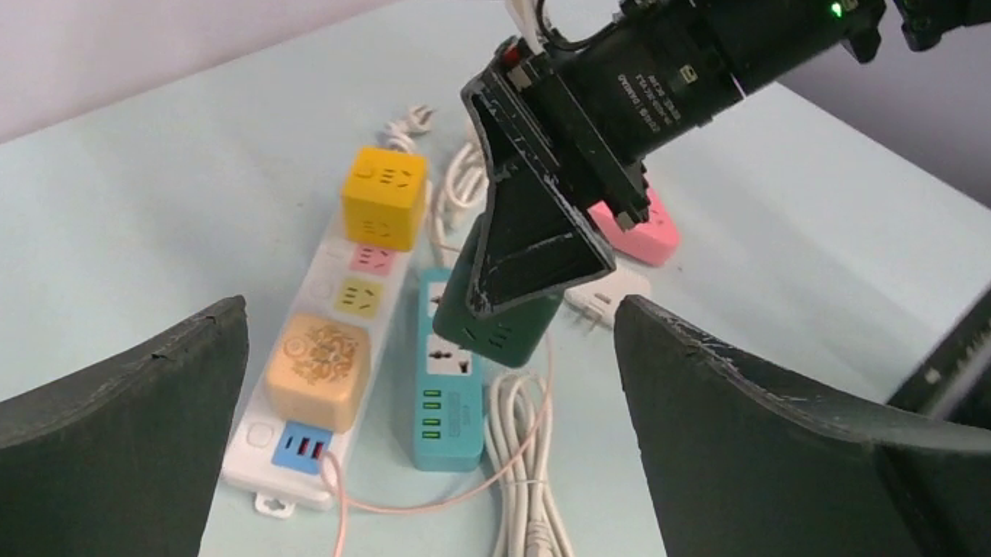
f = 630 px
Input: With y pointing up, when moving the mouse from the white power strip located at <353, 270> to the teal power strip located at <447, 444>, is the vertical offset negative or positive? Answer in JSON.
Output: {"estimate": "negative"}
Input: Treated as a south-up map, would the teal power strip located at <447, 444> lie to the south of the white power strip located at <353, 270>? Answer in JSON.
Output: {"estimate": "no"}
